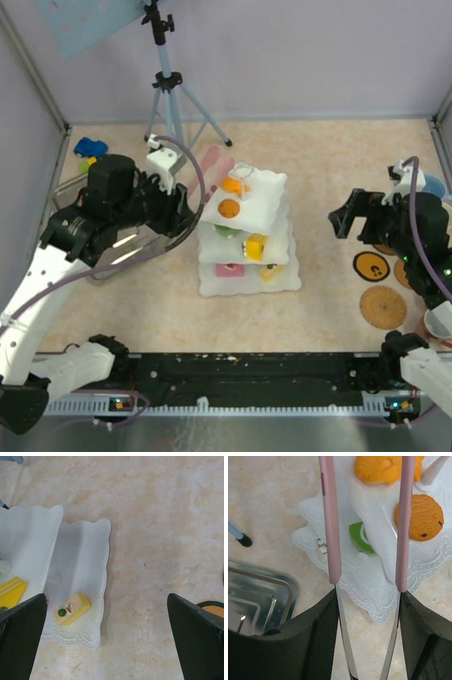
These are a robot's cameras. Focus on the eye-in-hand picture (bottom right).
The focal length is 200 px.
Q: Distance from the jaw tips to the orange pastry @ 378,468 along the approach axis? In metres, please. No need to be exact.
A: 0.08 m
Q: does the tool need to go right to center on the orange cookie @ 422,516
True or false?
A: true
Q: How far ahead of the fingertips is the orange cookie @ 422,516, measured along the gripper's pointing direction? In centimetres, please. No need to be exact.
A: 6 cm
